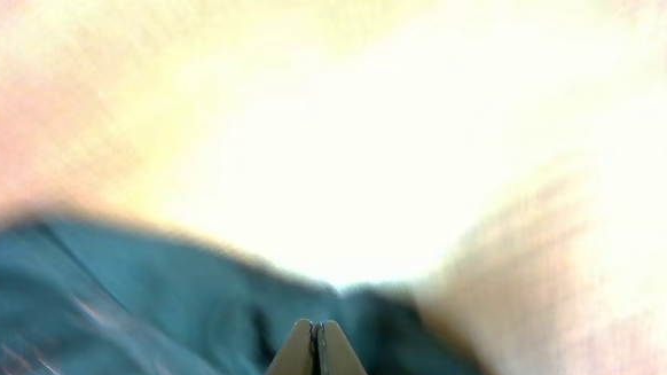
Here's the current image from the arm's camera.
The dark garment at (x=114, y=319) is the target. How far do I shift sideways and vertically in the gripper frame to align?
left: 11.6 cm, then down: 7.7 cm
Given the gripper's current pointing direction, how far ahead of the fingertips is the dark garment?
9.3 cm
